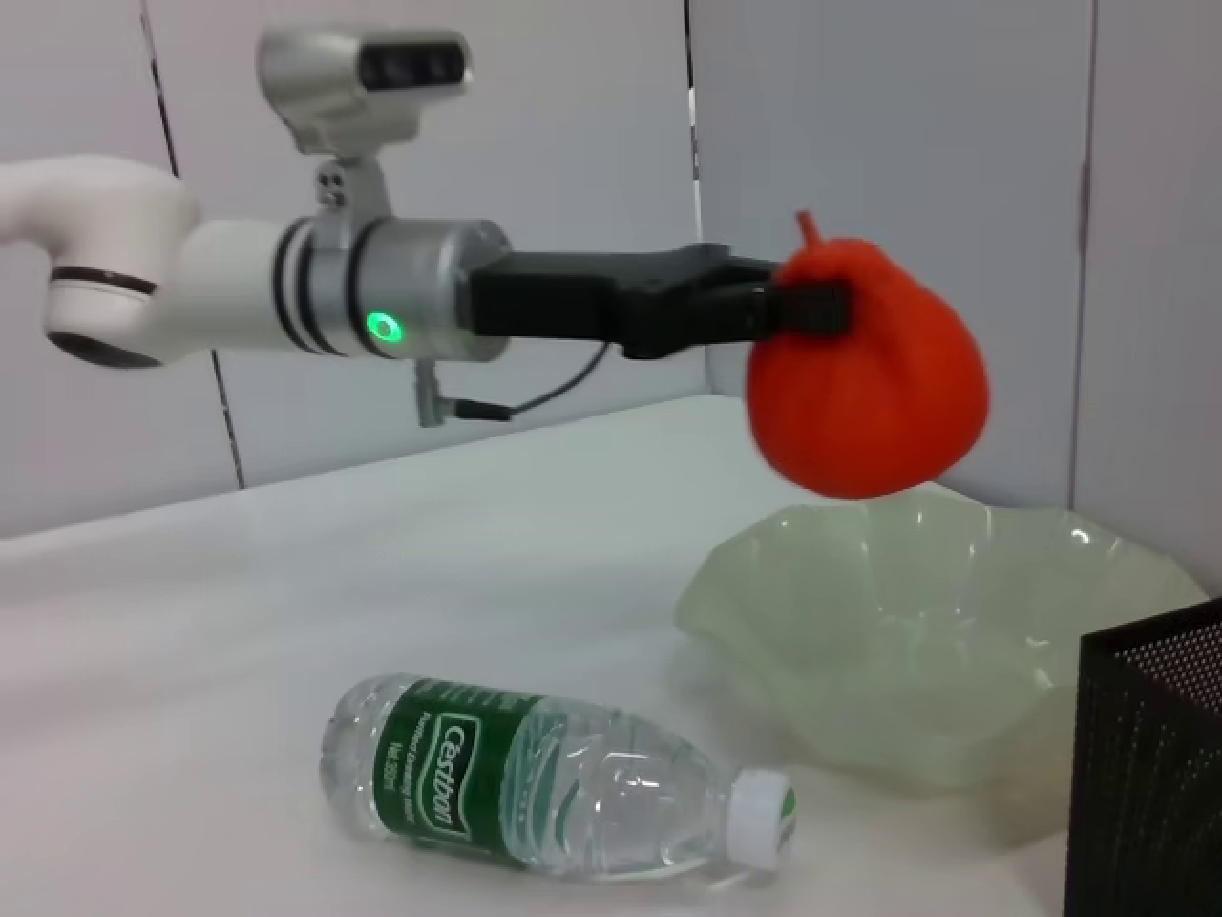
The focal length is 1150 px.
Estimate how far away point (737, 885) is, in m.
0.41
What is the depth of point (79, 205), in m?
0.48
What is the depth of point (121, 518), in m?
0.83
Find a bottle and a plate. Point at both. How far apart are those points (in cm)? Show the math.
Bottle: pixel (552, 803), depth ≈ 40.5 cm
Plate: pixel (917, 650), depth ≈ 56.2 cm
Gap across the image ≈ 16.9 cm
Depth gap = 56.2 - 40.5 = 15.7 cm
Straight-line distance = √(gap across the image² + depth gap²) = √(16.9² + 15.7²) = 23.1 cm
